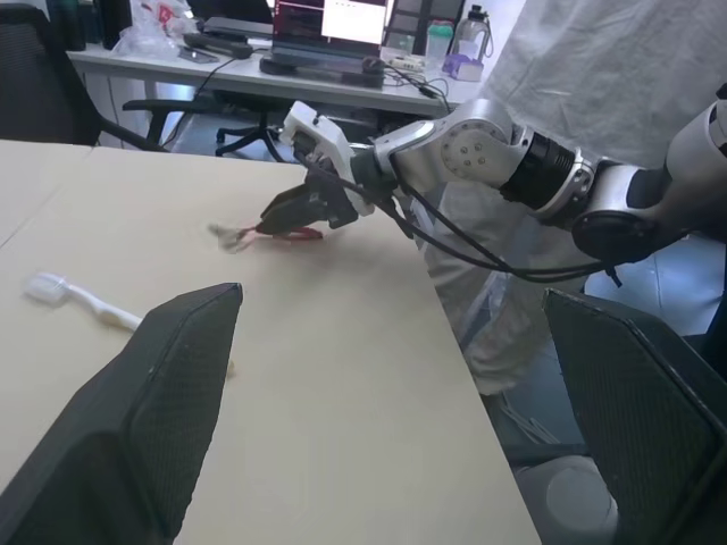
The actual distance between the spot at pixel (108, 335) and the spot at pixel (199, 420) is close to 12.3 inches.
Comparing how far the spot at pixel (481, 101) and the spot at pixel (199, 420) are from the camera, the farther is the spot at pixel (481, 101).
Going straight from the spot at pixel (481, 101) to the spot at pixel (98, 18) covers 43.6 inches.
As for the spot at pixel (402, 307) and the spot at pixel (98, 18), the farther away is the spot at pixel (98, 18).
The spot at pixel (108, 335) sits 13.3 inches from the camera.
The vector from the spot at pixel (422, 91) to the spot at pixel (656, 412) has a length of 49.2 inches.
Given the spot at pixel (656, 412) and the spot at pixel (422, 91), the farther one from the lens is the spot at pixel (422, 91).
